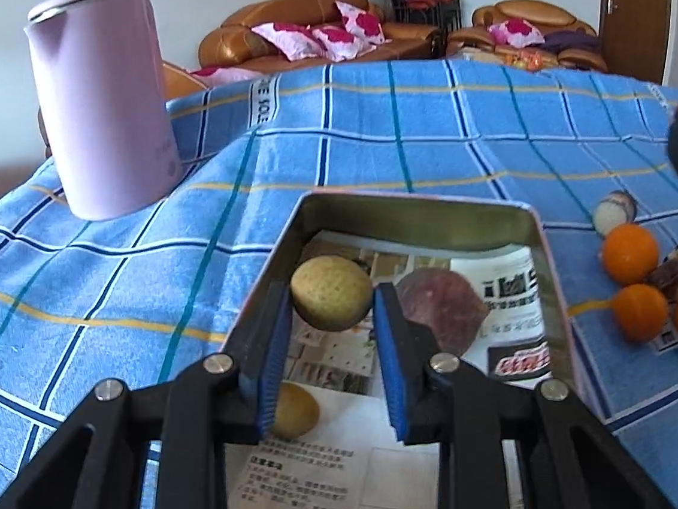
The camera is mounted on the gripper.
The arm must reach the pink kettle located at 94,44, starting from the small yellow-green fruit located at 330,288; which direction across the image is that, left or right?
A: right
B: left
B
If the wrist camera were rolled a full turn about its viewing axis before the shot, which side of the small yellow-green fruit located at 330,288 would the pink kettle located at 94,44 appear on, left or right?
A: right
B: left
B
